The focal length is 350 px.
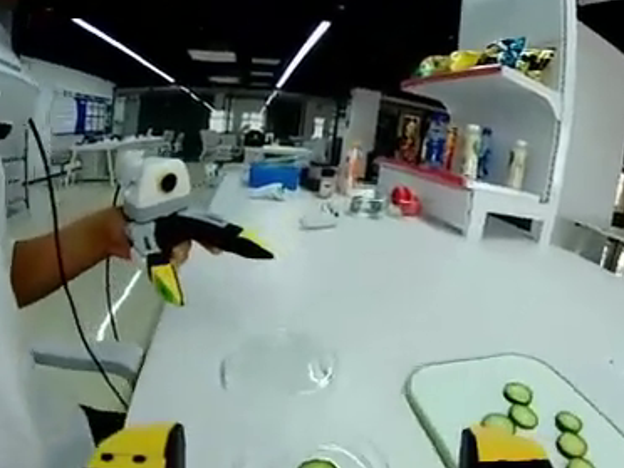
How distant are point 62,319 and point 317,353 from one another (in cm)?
189.6

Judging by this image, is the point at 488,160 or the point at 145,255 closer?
the point at 145,255

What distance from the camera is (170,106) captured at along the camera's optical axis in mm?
6015

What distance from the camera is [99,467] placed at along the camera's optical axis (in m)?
0.064

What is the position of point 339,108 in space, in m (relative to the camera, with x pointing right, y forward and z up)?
(0.508, 6.394, 2.388)

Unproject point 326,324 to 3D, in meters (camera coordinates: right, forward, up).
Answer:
(0.017, 0.419, -0.109)

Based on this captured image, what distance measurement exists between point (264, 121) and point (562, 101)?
5.915 m

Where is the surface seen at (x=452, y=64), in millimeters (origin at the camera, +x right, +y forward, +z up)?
(514, 1144, 644)

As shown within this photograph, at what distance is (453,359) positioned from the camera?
1.151 feet

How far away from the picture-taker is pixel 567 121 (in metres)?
0.929

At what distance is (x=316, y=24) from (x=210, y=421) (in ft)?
16.765

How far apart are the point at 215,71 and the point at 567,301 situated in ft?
21.898

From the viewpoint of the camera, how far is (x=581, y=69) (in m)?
2.031

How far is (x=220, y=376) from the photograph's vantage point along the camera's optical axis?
301 mm

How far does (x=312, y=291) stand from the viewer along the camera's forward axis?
507 millimetres

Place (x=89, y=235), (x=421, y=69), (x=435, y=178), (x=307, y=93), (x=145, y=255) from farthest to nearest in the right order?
(x=307, y=93), (x=421, y=69), (x=435, y=178), (x=89, y=235), (x=145, y=255)

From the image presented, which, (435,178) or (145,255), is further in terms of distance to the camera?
(435,178)

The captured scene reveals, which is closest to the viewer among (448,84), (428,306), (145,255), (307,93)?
(145,255)

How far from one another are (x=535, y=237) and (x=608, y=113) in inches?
94.16

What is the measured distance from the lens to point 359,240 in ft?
2.622

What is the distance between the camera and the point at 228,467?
0.202m

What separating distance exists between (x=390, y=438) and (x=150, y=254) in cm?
28.1
